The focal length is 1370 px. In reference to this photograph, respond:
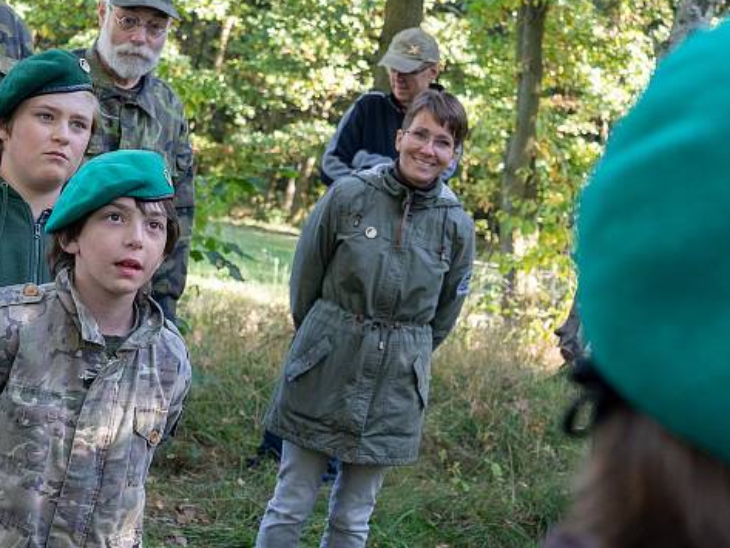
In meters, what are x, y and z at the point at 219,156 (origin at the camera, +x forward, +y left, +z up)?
(31.38, 3.30, 2.67)

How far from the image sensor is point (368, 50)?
2852cm

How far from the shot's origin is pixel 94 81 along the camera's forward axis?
17.7 feet

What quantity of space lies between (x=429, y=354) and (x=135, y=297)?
202cm

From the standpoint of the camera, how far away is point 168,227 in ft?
12.9

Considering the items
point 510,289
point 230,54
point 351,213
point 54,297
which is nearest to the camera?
point 54,297

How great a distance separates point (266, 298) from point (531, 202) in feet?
8.98

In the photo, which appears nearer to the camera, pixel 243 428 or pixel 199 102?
pixel 243 428

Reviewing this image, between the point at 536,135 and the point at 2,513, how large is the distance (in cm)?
1458

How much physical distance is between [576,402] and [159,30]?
4.64 metres

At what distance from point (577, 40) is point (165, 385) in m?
16.3

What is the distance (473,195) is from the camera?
93.1 feet

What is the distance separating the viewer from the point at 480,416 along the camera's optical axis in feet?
28.4

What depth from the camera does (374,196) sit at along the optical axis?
17.8 ft

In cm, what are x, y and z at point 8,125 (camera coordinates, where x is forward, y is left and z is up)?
(426, 110, 46)

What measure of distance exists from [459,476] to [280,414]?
279 centimetres

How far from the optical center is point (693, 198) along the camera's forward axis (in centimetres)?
95

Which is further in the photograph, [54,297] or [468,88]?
[468,88]

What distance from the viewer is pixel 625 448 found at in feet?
3.41

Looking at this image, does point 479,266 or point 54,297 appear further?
point 479,266

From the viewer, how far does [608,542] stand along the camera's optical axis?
1021 millimetres

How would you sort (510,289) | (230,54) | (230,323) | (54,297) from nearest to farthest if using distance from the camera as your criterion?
(54,297) → (230,323) → (510,289) → (230,54)

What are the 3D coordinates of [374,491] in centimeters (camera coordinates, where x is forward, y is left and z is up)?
(547, -4, -87)
